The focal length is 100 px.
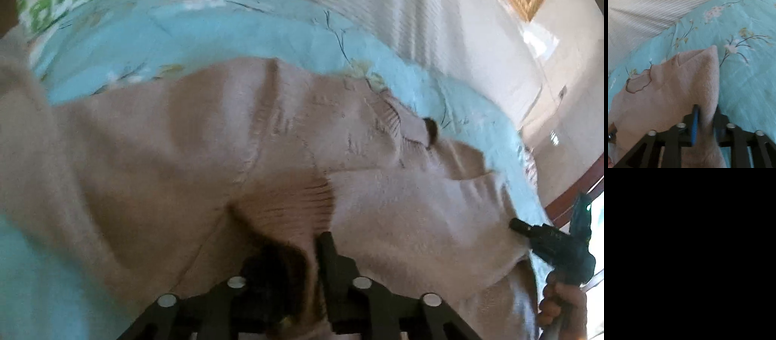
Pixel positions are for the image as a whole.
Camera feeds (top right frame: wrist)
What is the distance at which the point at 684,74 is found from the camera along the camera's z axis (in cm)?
16.7

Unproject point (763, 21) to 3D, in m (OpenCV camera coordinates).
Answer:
(0.168, -0.155, 0.148)

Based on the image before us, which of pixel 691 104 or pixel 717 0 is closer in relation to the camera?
pixel 691 104

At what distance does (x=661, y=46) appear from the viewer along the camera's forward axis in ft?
1.023

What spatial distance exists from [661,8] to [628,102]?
1.203 ft

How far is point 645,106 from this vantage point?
21.4cm

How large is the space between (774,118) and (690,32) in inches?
11.08

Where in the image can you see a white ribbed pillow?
(643, 10)

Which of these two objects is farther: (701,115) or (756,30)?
(756,30)

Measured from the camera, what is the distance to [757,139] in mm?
53

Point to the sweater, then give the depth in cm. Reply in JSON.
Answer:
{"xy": [690, 85], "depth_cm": 15.2}

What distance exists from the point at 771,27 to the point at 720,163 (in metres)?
0.264

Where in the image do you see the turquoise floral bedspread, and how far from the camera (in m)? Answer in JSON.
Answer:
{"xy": [769, 81], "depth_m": 0.104}

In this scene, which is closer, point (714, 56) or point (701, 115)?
point (701, 115)

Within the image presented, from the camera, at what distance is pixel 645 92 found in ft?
0.797

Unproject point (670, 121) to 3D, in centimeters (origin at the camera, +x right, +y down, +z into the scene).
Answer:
(-3.7, 6.3, 15.3)

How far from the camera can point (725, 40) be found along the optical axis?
178 mm

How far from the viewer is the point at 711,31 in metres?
0.211

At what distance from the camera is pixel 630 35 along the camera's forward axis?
1.126ft

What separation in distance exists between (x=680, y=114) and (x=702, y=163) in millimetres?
81
